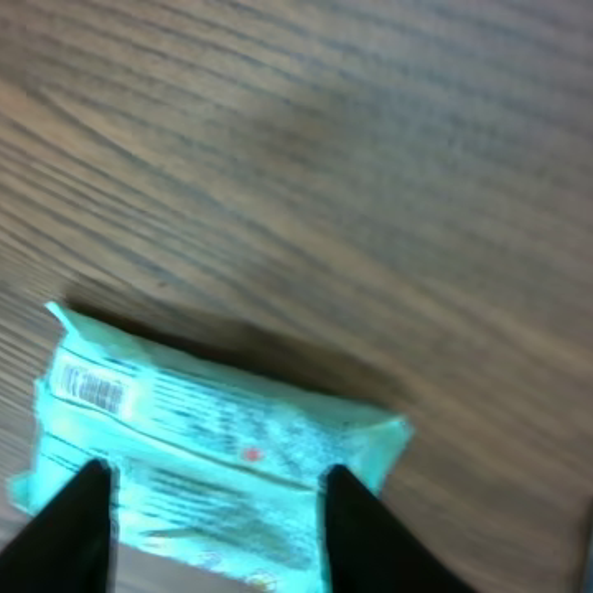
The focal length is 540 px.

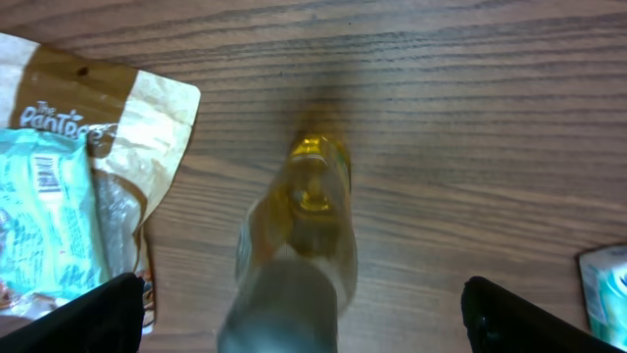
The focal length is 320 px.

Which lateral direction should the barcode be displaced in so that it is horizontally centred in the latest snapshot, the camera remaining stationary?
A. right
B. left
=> A. right
